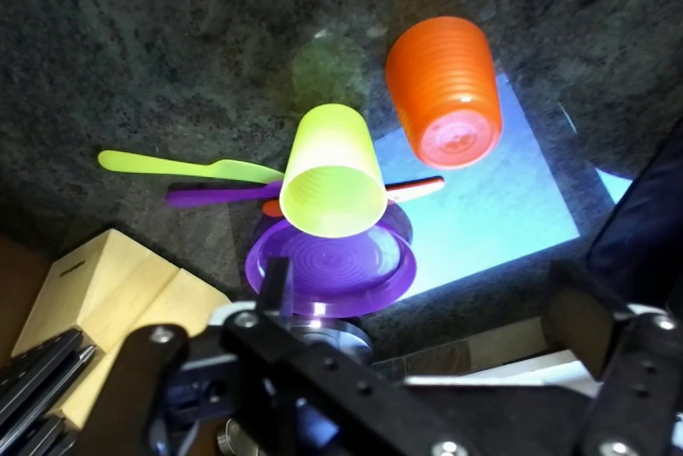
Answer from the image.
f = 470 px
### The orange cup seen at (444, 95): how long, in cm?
10

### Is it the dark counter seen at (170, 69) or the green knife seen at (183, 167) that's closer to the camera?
dark counter

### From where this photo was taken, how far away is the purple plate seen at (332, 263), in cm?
53

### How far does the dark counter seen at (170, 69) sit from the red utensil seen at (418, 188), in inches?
9

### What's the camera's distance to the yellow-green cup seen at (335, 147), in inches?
13

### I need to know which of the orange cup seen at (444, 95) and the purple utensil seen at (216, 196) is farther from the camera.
purple utensil

